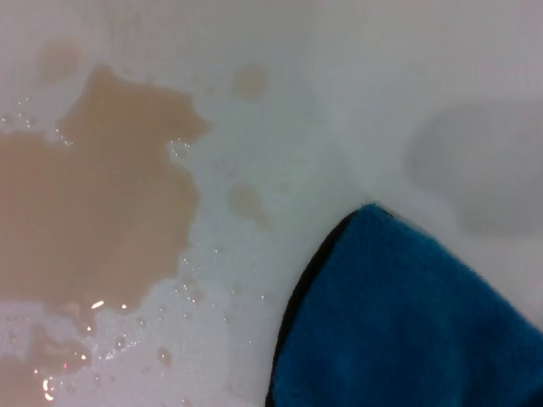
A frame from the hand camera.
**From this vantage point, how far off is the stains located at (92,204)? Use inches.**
That's 8.2 in.

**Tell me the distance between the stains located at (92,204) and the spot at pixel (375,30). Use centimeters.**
I get 13.8 cm.

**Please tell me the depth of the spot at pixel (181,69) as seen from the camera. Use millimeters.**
210 mm, roughly.

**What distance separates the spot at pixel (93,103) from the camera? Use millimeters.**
The spot at pixel (93,103) sits about 208 mm away.

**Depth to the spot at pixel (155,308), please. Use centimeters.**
Depth: 21.4 cm.

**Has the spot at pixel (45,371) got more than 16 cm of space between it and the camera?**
Yes.

